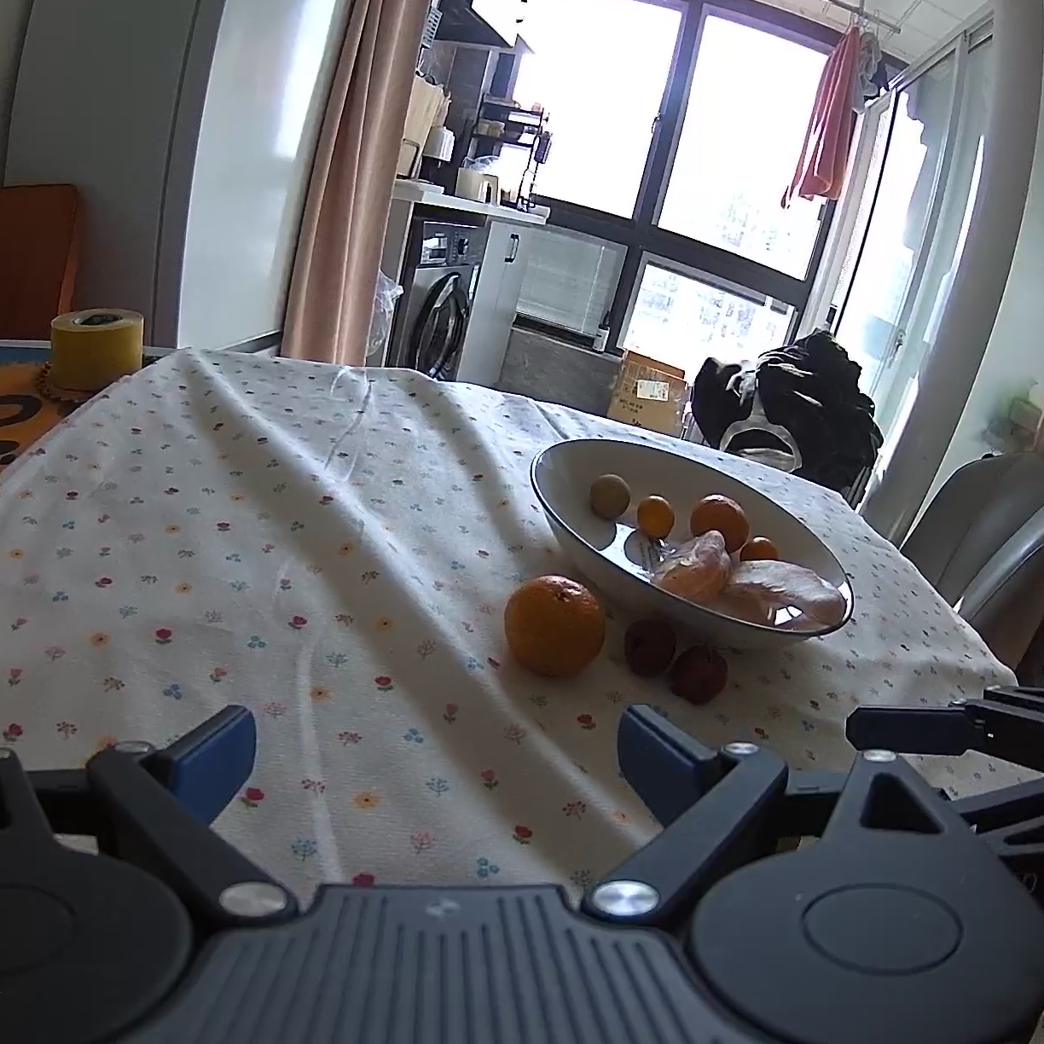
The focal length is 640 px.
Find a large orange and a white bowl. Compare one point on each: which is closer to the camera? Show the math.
Large orange: at (553, 619), depth ≈ 25.4 cm
White bowl: at (652, 469), depth ≈ 42.4 cm
Depths: 25.4 < 42.4
Answer: large orange
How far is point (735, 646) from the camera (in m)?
0.284
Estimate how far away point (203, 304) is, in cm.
95.0
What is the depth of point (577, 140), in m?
2.415
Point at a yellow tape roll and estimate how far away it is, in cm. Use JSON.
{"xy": [97, 346], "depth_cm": 42.1}
